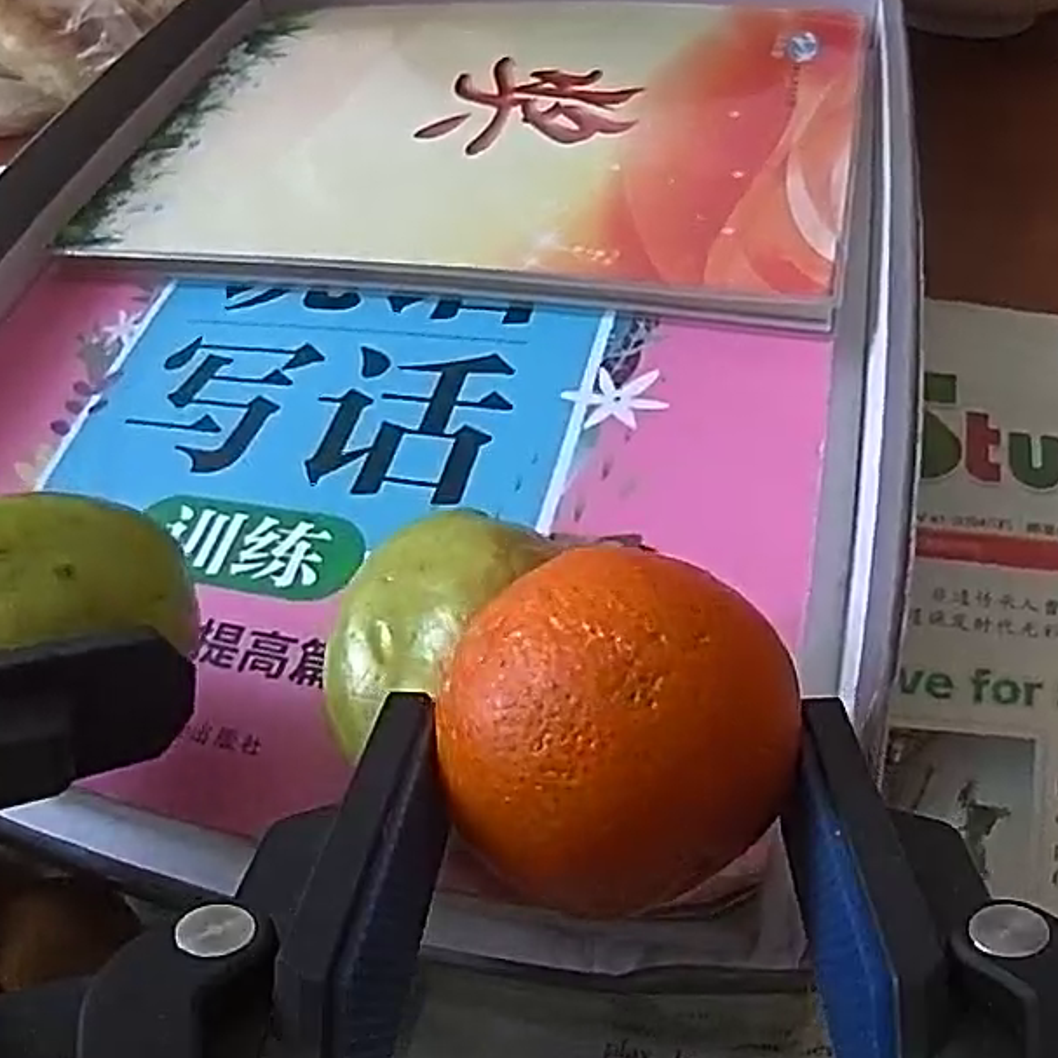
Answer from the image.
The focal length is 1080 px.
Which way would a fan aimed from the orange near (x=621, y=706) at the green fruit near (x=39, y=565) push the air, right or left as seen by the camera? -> Left
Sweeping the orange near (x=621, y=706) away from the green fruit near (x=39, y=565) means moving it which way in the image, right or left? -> Right
